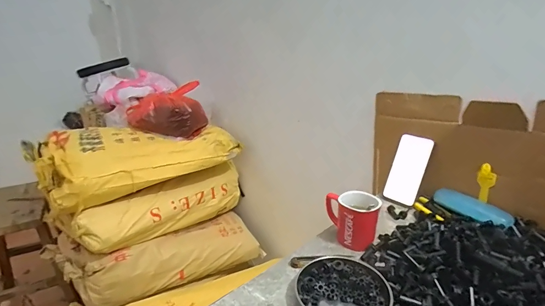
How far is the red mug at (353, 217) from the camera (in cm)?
61.4
